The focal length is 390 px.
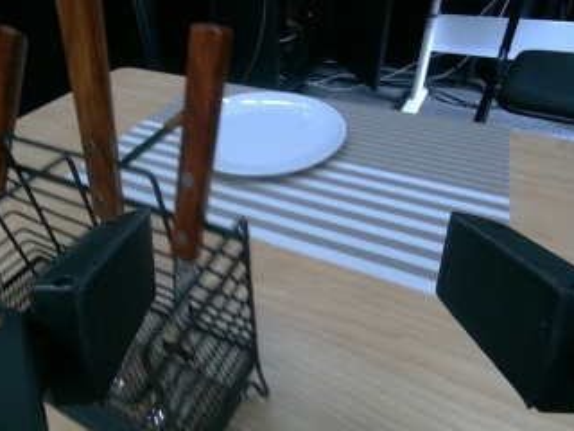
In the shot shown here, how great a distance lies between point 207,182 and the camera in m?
0.163

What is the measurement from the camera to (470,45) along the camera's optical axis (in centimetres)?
166.5

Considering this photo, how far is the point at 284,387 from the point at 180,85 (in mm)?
524

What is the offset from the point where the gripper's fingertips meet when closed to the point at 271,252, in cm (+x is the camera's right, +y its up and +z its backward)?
(-1.4, -2.6, -22.8)

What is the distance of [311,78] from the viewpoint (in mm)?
2149

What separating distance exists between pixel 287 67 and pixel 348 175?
1.640 m

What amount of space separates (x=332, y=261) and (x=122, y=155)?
293mm

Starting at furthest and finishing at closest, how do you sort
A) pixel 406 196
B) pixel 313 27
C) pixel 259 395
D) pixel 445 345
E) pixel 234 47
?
1. pixel 313 27
2. pixel 234 47
3. pixel 406 196
4. pixel 445 345
5. pixel 259 395

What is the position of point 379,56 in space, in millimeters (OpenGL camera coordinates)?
(384, 666, -1662)

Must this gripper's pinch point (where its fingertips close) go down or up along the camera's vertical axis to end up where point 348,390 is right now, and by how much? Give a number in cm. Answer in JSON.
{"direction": "down", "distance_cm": 10.5}

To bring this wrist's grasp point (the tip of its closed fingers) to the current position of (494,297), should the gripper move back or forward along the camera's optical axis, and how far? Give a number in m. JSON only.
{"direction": "back", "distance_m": 0.030}

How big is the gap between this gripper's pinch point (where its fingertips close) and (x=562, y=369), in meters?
0.066

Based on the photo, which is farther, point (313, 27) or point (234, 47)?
point (313, 27)

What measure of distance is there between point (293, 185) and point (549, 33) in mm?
1500

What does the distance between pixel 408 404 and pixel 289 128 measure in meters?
0.348

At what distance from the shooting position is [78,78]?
0.145 metres

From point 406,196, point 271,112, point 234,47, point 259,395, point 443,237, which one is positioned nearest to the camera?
point 259,395

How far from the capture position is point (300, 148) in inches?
18.16

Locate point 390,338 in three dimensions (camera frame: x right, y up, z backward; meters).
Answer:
(0.072, -0.086, -0.279)

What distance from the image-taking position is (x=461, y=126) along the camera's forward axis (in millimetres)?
507

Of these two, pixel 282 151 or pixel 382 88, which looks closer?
pixel 282 151

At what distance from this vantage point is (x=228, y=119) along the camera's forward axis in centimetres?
51.7

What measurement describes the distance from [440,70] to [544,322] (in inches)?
88.25

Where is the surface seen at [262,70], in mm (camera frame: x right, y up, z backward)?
(-104, 611, -1644)

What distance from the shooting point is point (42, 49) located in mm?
1223

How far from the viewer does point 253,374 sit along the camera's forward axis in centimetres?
25.6

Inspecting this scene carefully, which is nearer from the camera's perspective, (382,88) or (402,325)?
(402,325)
